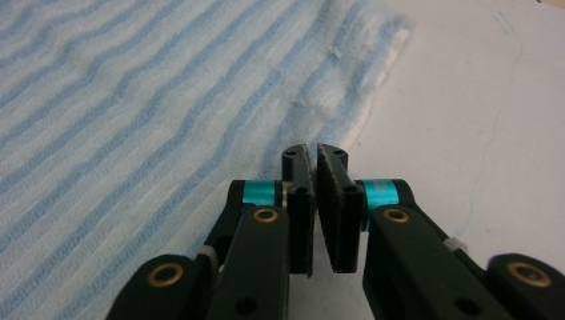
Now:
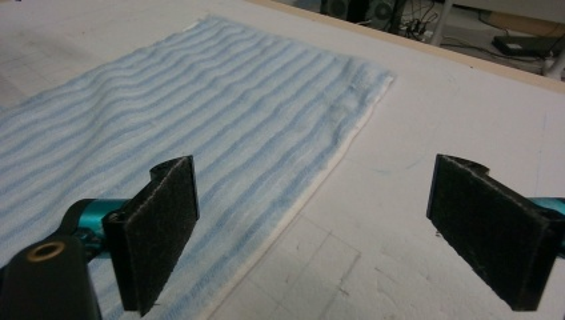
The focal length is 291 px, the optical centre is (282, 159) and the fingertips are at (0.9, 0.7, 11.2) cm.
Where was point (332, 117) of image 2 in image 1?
[295, 128]
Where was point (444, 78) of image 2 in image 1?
[495, 28]
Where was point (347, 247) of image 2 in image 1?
out of view
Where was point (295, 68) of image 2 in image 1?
[231, 12]
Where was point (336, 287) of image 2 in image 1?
out of view
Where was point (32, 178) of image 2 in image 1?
out of view
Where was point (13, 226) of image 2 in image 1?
out of view
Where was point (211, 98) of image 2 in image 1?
[58, 91]
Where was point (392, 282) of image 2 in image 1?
out of view
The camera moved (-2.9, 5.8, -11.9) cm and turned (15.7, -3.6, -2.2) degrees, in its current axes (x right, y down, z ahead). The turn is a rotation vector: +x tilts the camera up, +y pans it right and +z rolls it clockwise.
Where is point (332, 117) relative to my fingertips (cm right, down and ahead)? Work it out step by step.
Same point in image 1: (295, 128)
Lens distortion: small
Corrected for the turn = (295, 128) rotated by (-15.7, 3.6, 2.2) degrees = (313, 209)
Disparity in y = 209 - 117 = 92 px
Pixels from centre = 209 - 159 = 50 px
Depth = (focal length * move down - pixels from centre * move ahead) / disparity = (291 * 5.8 - 50 * (-11.9)) / 92 = (1687.8 - (-595)) / 92 = 2282.8 / 92 = 24.8 cm
Right of the camera = (x - centre x) * depth / focal length = (332 - 282) * 24.8 / 291 = 4.3 cm
Down from the camera = (y - centre y) * depth / focal length = (117 - 159) * 24.8 / 291 = -3.6 cm
From the fingertips = (right, down, depth) - fingertips = (4.3, -3.6, 24.8) - (0.9, 0.7, 11.2) = (3.4, -4.3, 13.6) cm
Between the fingers? no
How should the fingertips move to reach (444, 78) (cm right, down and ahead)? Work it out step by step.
Same point in image 1: (495, 28)
Lens distortion: small
Corrected for the turn = (495, 28) rotated by (-15.7, 3.6, 2.2) degrees = (510, 120)
Disparity in x = 510 - 444 = 66 px
Pixels from centre = 510 - 282 = 228 px
Depth = (focal length * move right - pixels from centre * move ahead) / disparity = (291 * (-2.9) - 228 * (-11.9)) / 66 = (-843.9 - (-2713.2)) / 66 = 1869.3 / 66 = 28.3 cm
Right of the camera: about 15.9 cm
Down from the camera: about -8.0 cm
From the fingertips = (right, down, depth) - fingertips = (15.9, -8.0, 28.3) - (0.9, 0.7, 11.2) = (15.0, -8.7, 17.1) cm
Between the fingers? no
